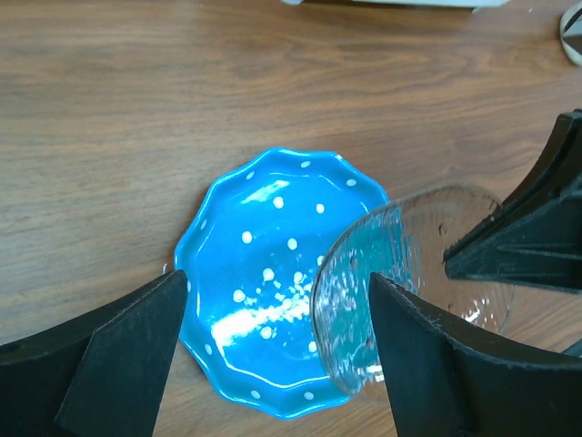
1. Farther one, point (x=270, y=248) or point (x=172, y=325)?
Looks like point (x=270, y=248).
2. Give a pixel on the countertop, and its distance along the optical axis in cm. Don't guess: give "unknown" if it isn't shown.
(x=109, y=109), 23.2 cm
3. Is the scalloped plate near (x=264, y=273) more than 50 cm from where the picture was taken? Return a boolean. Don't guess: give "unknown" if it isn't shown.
false
